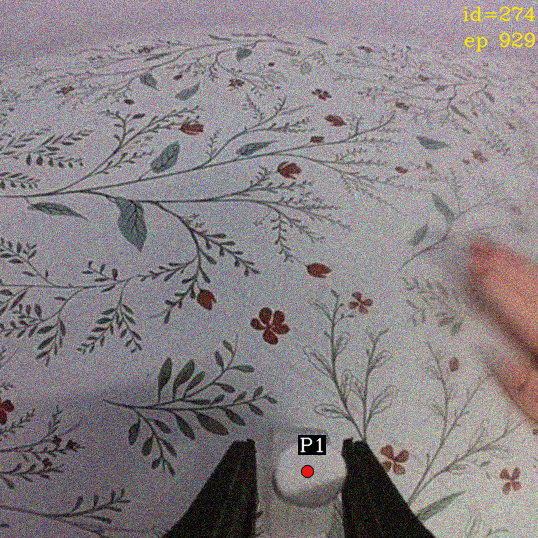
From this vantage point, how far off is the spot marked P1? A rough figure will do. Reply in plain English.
The spot marked P1 sits 76 millimeters from the camera.

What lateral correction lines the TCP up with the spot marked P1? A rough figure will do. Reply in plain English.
Taken left-right from the claw, the spot marked P1 is located 2 millimeters right.

